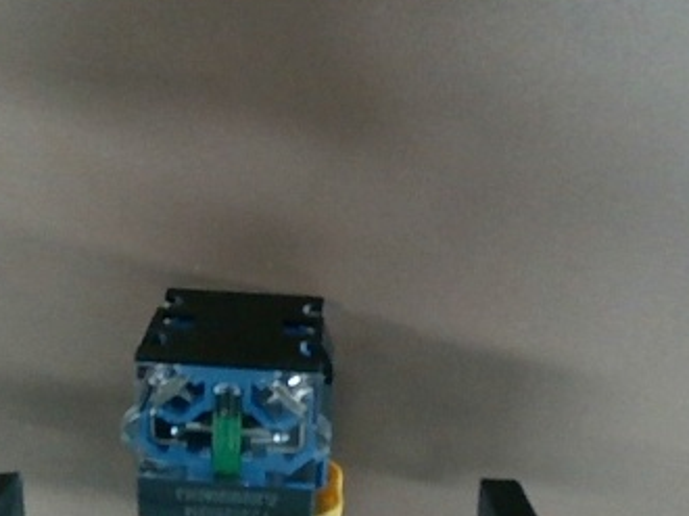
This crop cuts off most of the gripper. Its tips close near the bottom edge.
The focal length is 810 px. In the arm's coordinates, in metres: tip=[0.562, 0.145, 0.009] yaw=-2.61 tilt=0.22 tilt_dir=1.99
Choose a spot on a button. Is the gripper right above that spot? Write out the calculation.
Button: at (234, 475)
Spot straight below the gripper: (259, 500)
Gap right in the picture ≈ -0.003 m
Gap up in the picture ≈ 0.017 m
Picture right, in the arm's axes = (cos(yaw), sin(yaw)) = (cos(-2.61), sin(-2.61)) = (-0.862, -0.507)
Picture up, in the arm's axes = (-sin(yaw), cos(yaw)) = (0.507, -0.862)
Move = gap right × picture right + gap up × picture up = -0.003 × (-0.862, -0.507) + 0.017 × (0.507, -0.862) = (0.011, -0.013) m
New position = tip + move = (0.562, 0.145) + (0.011, -0.013) = (0.573, 0.132) m
Length of the move = √(0.011² + (-0.013)²) = 0.017 m
Lined up (within 0.02 m)? 0.017 < 0.02, so yes
